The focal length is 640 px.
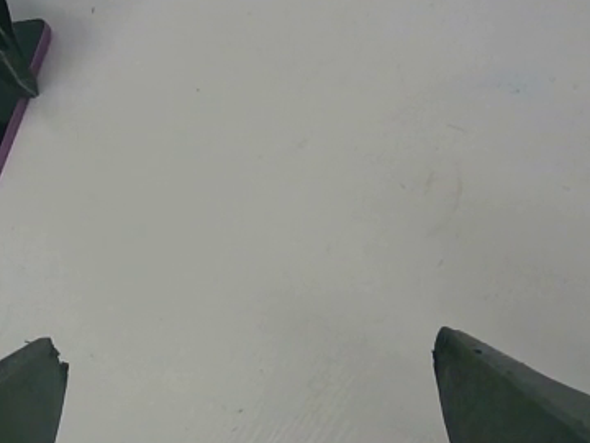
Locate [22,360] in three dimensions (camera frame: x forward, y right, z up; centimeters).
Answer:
(12.2, -5.4, -2.7)

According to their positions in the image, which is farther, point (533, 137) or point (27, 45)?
point (27, 45)

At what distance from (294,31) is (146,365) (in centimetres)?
23.0

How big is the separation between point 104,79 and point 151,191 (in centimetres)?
11.2

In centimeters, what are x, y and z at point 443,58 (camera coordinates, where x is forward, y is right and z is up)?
(37.8, 8.4, 9.2)

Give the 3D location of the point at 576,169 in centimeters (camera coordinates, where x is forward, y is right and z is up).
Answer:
(32.1, 13.6, 2.4)

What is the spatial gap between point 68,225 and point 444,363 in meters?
0.308

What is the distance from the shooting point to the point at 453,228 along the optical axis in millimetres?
323

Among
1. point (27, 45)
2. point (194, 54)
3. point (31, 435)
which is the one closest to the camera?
point (31, 435)

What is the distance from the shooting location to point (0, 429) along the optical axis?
107 millimetres

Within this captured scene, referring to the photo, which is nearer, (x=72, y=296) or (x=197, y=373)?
(x=197, y=373)

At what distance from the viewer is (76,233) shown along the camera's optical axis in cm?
38.8

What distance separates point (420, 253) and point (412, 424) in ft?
0.277

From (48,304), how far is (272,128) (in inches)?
6.66

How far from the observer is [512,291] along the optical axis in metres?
0.299

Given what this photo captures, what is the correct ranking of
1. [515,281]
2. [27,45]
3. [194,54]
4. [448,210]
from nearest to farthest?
1. [515,281]
2. [448,210]
3. [194,54]
4. [27,45]

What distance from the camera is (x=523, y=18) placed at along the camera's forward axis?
0.376 metres

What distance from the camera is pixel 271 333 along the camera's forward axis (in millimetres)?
321

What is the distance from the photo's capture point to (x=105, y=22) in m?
0.481

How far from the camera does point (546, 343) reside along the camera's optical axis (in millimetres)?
284

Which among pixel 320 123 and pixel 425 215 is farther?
pixel 320 123

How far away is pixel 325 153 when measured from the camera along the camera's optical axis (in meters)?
0.367

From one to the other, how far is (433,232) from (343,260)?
0.154ft
